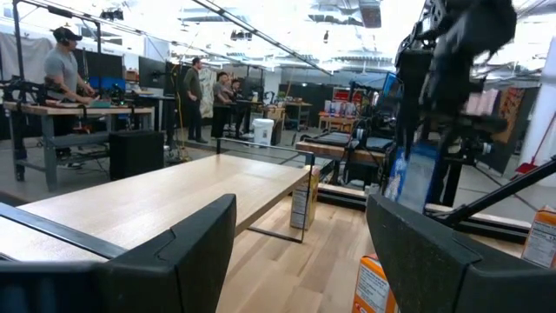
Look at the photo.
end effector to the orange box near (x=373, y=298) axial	110 millimetres
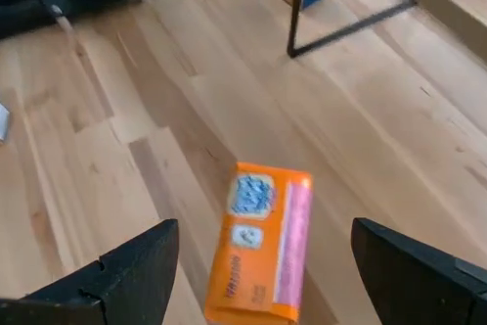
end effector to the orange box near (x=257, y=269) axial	15 millimetres
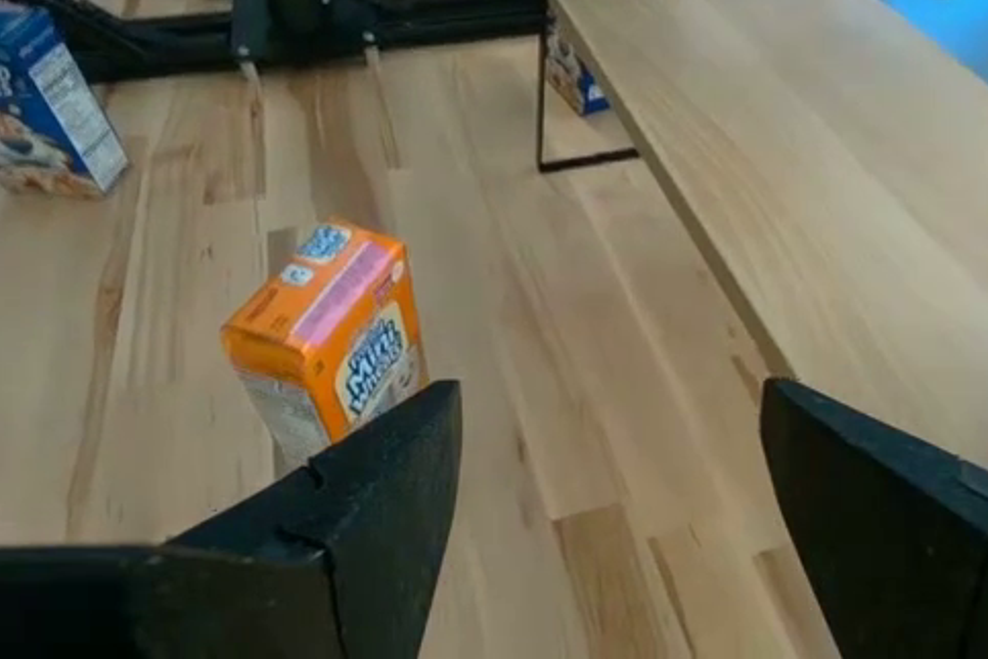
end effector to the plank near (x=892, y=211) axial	177 millimetres
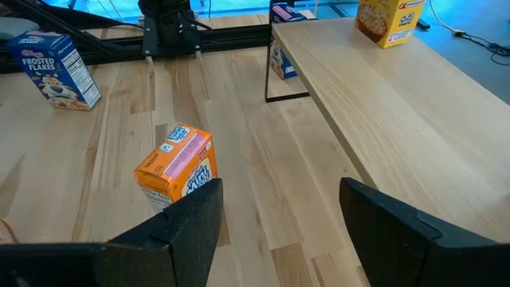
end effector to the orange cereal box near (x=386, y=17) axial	269 millimetres
